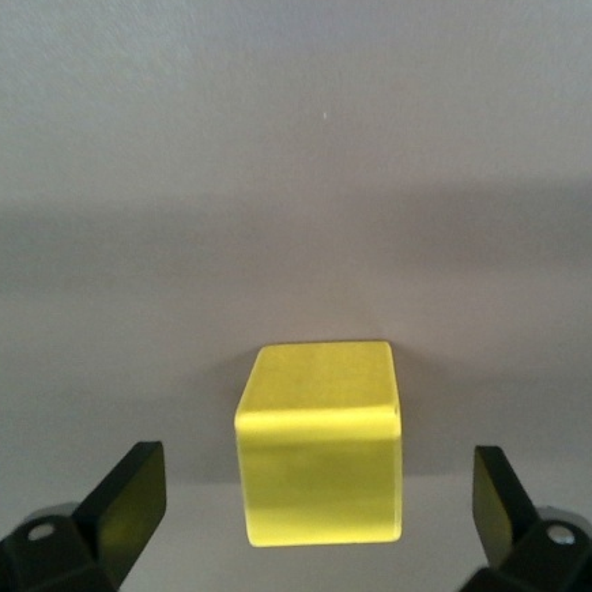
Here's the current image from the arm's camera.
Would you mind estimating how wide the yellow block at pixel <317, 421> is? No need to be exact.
Something like 5 cm.
